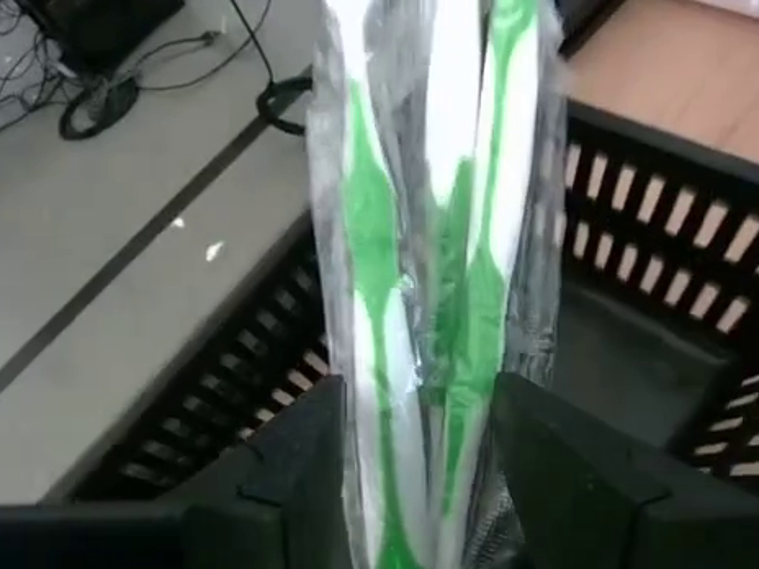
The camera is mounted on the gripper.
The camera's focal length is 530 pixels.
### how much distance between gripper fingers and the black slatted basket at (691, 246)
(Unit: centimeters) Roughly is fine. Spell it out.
seven centimetres

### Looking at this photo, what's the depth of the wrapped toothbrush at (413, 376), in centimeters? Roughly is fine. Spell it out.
eleven centimetres

